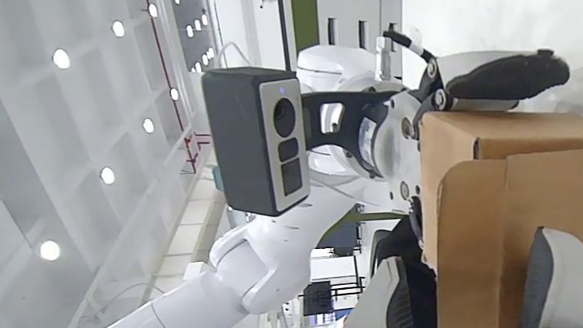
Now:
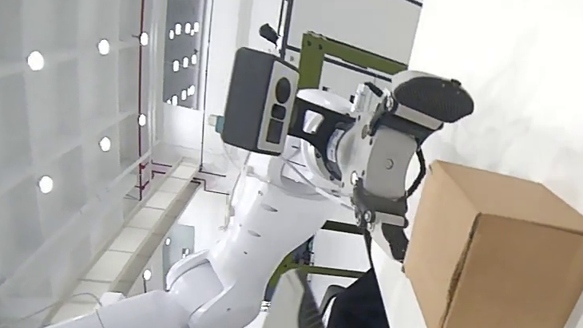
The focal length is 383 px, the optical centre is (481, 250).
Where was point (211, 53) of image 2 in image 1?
[218, 8]
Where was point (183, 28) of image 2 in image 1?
out of view
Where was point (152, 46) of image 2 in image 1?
[163, 16]
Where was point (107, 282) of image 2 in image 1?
[187, 254]
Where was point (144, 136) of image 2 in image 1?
[181, 109]
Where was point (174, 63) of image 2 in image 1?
[187, 28]
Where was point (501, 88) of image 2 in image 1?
out of view
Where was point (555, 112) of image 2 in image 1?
out of view
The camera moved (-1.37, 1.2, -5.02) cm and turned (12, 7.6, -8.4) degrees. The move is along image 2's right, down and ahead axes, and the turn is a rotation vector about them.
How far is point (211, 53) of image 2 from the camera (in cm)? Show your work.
Match in image 1: (218, 8)
Lens distortion: too large to triangulate
Depth ≈ 472.9 cm
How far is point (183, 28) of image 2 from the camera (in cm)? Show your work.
Match in image 1: out of view, so can't triangulate
Depth ≈ 467.2 cm
